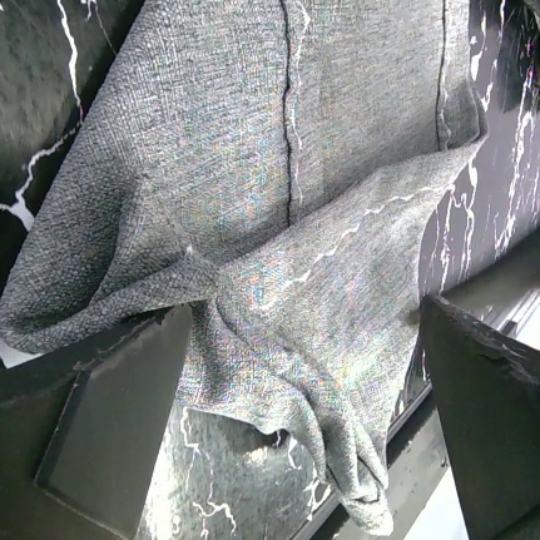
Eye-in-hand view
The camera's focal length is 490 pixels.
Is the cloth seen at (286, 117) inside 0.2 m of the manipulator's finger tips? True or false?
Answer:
true
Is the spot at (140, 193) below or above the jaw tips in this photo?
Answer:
above
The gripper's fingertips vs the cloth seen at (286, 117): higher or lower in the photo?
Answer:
lower
